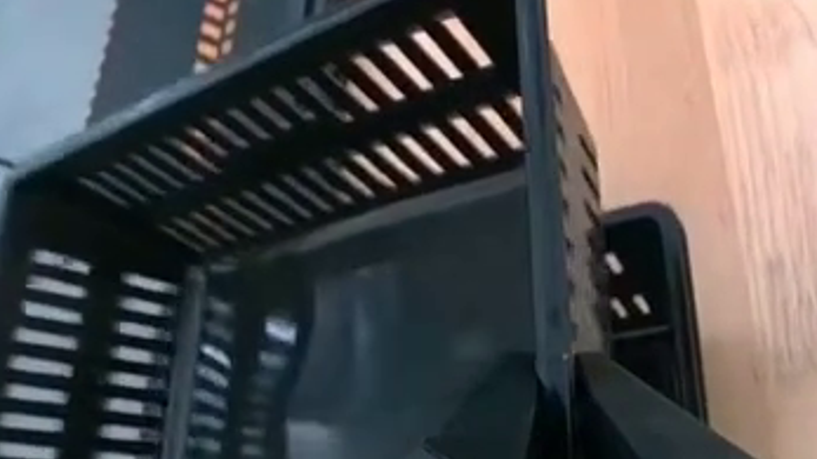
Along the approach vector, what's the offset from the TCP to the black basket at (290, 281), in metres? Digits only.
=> 0.094
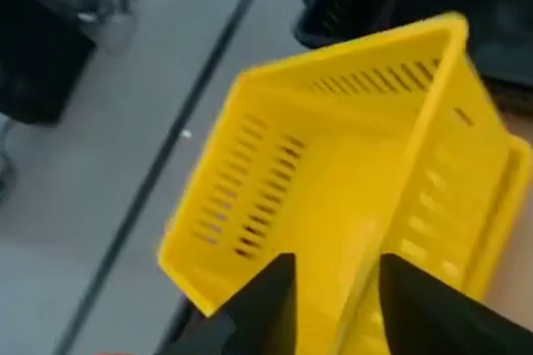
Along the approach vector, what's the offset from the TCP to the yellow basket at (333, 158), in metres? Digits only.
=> 0.141
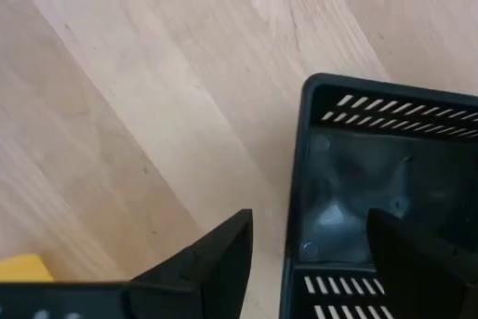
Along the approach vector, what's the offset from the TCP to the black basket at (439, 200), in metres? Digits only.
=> 0.068
